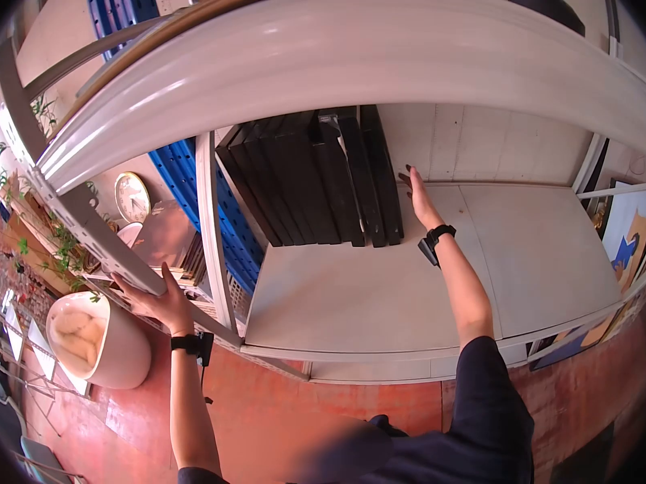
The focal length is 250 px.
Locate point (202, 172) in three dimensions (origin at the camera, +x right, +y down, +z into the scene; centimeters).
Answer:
(-28.1, -16.0, 51.5)

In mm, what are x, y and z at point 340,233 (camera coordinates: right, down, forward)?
(47, -24, 690)

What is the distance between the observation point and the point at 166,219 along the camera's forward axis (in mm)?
814

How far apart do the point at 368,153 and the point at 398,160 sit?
1.222 ft

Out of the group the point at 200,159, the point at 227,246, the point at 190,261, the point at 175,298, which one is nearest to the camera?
the point at 175,298

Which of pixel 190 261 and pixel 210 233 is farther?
pixel 190 261

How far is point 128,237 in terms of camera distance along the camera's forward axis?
2.908 feet

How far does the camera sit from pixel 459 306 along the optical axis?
0.399 m

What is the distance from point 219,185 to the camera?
0.645m

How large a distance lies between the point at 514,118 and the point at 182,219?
1219mm

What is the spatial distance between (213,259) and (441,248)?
508 mm

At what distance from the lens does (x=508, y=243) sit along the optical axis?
630 millimetres

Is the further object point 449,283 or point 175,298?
point 449,283

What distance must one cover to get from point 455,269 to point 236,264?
2.479 feet

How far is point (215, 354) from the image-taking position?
1531mm

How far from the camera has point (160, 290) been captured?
33.8 cm

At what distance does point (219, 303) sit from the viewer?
22.83 inches

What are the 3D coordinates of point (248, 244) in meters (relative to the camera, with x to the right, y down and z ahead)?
(-0.249, 0.009, 0.812)

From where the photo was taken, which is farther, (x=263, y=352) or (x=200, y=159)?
(x=263, y=352)

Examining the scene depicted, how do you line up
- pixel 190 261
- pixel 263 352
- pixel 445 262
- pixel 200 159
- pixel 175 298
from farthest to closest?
pixel 190 261
pixel 263 352
pixel 200 159
pixel 445 262
pixel 175 298

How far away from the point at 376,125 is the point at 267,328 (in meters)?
0.538

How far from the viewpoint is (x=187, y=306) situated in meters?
0.376

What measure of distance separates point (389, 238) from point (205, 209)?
485 millimetres
